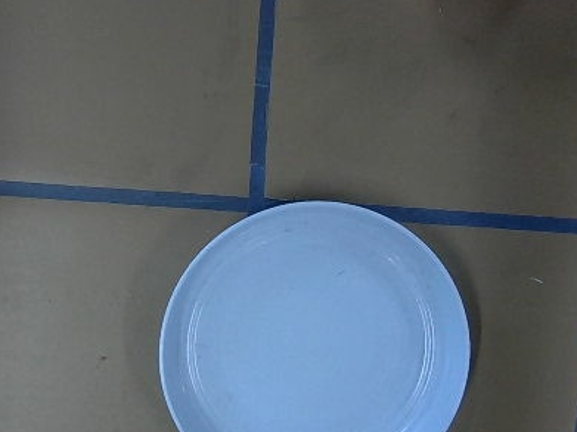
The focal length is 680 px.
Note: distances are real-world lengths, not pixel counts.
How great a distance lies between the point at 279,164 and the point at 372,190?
2.54 inches

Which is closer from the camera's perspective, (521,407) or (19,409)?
(19,409)

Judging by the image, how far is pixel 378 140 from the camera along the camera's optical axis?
458mm

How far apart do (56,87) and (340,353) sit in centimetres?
25.7

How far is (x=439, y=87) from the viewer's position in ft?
1.503

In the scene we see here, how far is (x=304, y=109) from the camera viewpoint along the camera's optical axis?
1.483 feet

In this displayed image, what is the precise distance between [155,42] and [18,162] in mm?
119

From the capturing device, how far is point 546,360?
1.569 feet

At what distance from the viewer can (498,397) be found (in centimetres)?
47.8

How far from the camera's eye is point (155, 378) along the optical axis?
17.99 inches

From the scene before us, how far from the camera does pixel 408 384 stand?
0.467 meters

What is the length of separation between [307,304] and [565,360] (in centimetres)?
18.4

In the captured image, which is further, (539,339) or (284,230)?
(539,339)

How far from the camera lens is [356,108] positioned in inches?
17.91

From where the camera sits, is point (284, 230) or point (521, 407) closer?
point (284, 230)

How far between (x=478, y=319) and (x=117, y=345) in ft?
0.811

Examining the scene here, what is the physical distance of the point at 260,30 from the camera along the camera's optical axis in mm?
446

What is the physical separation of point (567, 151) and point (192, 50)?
25.6cm

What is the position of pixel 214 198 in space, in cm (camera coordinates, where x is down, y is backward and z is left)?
(-1.2, -45.2, 4.9)

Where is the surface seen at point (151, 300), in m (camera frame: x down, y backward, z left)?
(0.057, -0.453, 0.092)

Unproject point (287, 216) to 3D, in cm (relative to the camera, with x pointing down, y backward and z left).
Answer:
(0.0, -44.0, 0.1)
